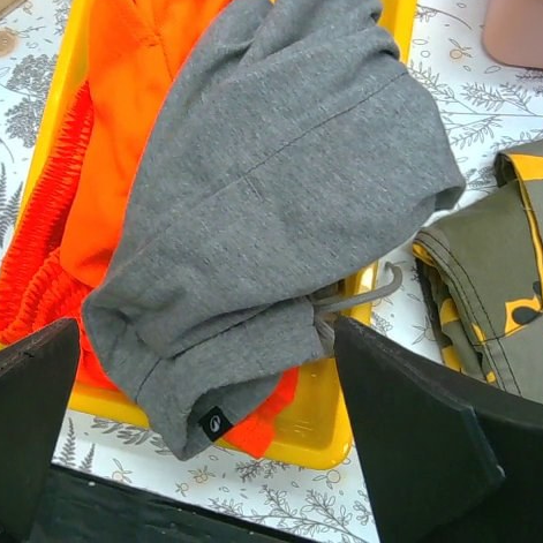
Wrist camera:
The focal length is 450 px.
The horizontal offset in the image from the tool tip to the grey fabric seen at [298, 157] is 43 millimeters to the right.
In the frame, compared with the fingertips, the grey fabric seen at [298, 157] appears higher.
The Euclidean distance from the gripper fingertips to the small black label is 132 millimeters.
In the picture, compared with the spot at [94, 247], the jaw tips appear lower.
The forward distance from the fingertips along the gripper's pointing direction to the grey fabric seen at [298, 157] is 99 millimeters.
